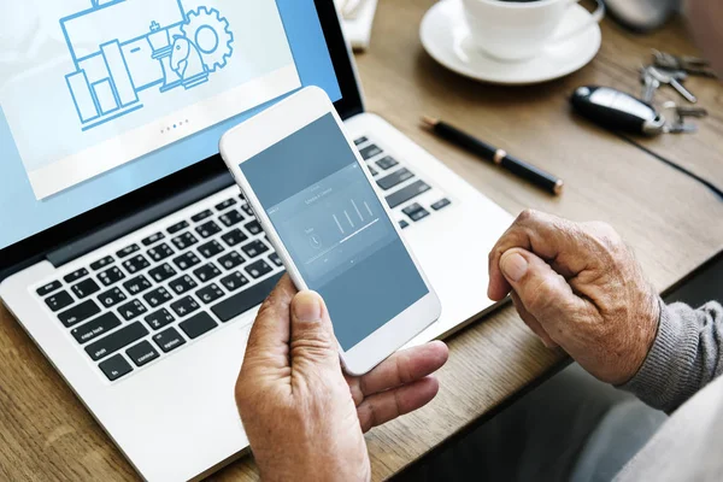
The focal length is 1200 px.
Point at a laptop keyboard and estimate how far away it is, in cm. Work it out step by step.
Position in the image: (192, 275)
Endpoints: (69, 329), (416, 177)
Apparent span = √((416 − 69)² + (329 − 177)²) = 379 px
True span ≈ 24.2 cm
Depth = focal length × true span / apparent span = 1200 × 24.2 / 379 = 76.6 cm
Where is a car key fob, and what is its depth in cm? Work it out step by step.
Position in the image: (617, 110)
Endpoints: (572, 95), (664, 125)
Apparent span = √((664 − 572)² + (125 − 95)²) = 97 px
True span ≈ 7.4 cm
Depth = focal length × true span / apparent span = 1200 × 7.4 / 97 = 91.5 cm
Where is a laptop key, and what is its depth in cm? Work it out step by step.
Position in the image: (245, 299)
Endpoints: (217, 316), (282, 275)
Apparent span = √((282 − 217)² + (316 − 275)²) = 77 px
True span ≈ 4.9 cm
Depth = focal length × true span / apparent span = 1200 × 4.9 / 77 = 76.4 cm
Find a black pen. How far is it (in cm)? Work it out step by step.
Position in the image: (497, 156)
Endpoints: (422, 118), (562, 189)
Apparent span = √((562 − 422)² + (189 − 118)²) = 157 px
True span ≈ 11.5 cm
Depth = focal length × true span / apparent span = 1200 × 11.5 / 157 = 87.9 cm
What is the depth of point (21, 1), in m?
0.722
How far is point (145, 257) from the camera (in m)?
0.782
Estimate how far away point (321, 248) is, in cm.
70.6
